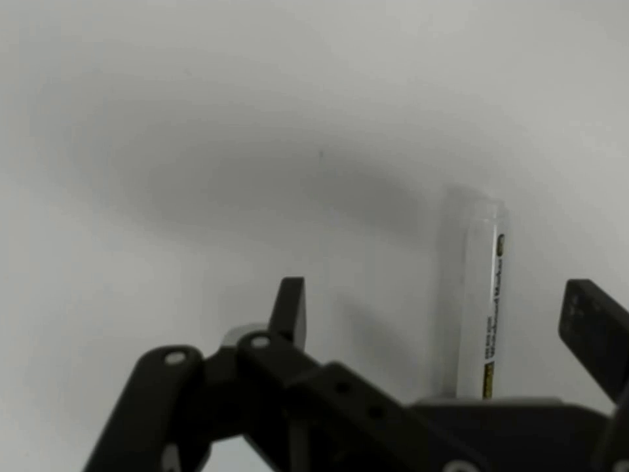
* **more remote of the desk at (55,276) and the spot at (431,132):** The desk at (55,276).
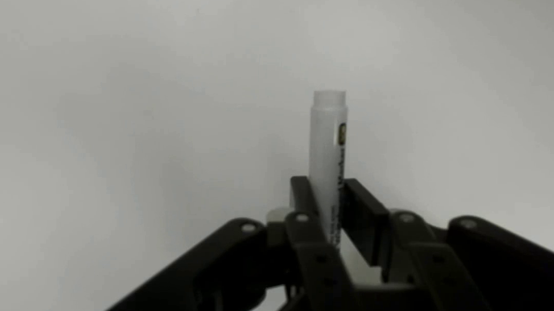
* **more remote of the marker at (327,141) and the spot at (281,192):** The spot at (281,192).
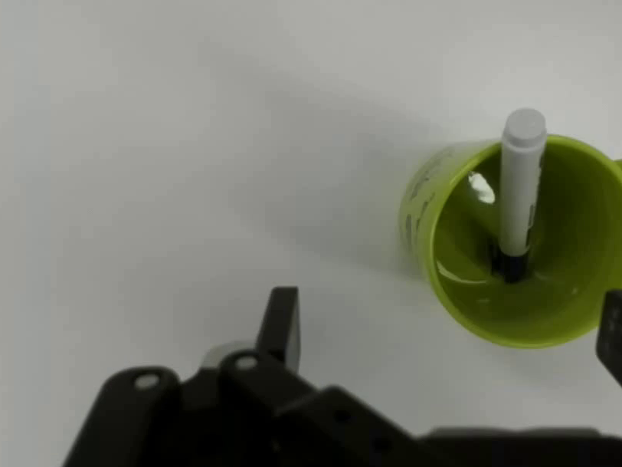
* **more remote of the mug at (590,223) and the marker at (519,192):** The mug.
